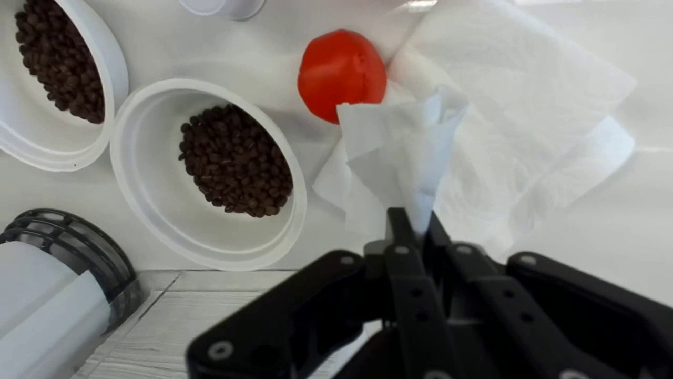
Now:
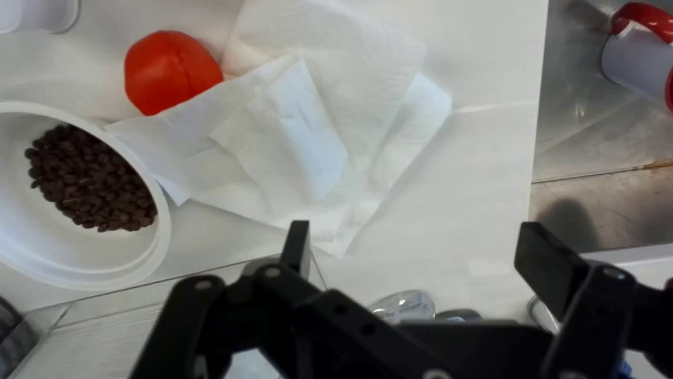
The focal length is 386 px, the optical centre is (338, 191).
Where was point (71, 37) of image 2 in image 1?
[251, 25]
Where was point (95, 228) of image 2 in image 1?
[223, 208]
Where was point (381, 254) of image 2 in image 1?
hidden
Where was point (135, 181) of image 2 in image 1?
[272, 171]
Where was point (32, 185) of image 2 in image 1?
[179, 157]
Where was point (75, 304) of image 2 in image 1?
[184, 273]
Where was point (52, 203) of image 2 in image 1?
[192, 177]
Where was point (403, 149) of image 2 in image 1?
[563, 188]
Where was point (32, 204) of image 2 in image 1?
[174, 175]
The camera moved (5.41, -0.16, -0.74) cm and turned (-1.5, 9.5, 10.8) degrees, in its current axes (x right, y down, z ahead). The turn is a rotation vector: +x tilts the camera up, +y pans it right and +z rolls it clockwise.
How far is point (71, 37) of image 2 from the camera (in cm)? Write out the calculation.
Same point in image 1: (251, 25)
Lens distortion: small
Corrected for the turn = (251, 25) rotated by (1.5, -9.5, -10.8) degrees = (146, 29)
Shift in x = 146 − 71 = 75 px
Pixels from centre = 146 − 338 = -192 px
Depth = (focal length × move right − pixels from centre × move ahead) / shift = (386 × 5.41 − (-192) × (-0.74)) / 75 = (2088.26 − 142.08) / 75 = 1946.18 / 75 = 25.9 cm
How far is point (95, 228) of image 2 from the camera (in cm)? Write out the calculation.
Same point in image 1: (223, 208)
Lens distortion: small
Corrected for the turn = (223, 208) rotated by (1.5, -9.5, -10.8) degrees = (154, 228)
Shift in x = 154 − 95 = 59 px
Pixels from centre = 154 − 338 = -184 px
Depth = (focal length × move right − pixels from centre × move ahead) / shift = (386 × 5.41 − (-184) × (-0.74)) / 59 = (2088.26 − 136.16) / 59 = 1952.1 / 59 = 33.1 cm
